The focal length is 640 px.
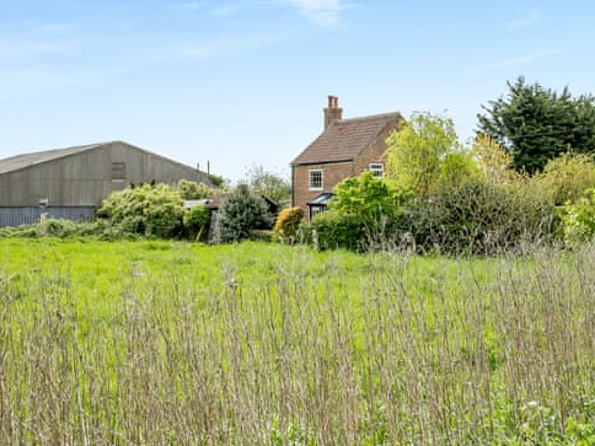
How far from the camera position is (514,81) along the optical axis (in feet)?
89.1

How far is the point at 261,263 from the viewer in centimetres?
1101

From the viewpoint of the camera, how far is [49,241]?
1339cm

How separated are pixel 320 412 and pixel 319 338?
0.41 metres

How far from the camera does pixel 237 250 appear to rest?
13700 millimetres

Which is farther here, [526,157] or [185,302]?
[526,157]

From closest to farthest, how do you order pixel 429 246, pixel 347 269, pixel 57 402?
pixel 57 402 → pixel 347 269 → pixel 429 246

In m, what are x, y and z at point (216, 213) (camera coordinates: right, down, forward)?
(-2.95, -0.36, 23.59)

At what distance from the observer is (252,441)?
3.02m

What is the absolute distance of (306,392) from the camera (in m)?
3.27

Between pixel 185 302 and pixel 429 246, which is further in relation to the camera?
pixel 429 246

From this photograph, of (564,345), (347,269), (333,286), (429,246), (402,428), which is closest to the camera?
(402,428)

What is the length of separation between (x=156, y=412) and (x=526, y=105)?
26226mm

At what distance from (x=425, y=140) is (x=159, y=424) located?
15051mm

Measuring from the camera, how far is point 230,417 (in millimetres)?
3806

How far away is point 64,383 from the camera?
2842 mm

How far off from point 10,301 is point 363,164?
916 inches

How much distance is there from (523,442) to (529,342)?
2.48 feet

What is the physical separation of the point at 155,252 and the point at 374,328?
10.5 meters

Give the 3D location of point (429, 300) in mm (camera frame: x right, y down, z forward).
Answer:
(1483, 868, 7129)

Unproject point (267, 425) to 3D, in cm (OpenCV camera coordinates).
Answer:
(-15, 101, 322)

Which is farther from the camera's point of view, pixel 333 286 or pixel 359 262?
pixel 359 262

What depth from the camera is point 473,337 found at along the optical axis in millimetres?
4478
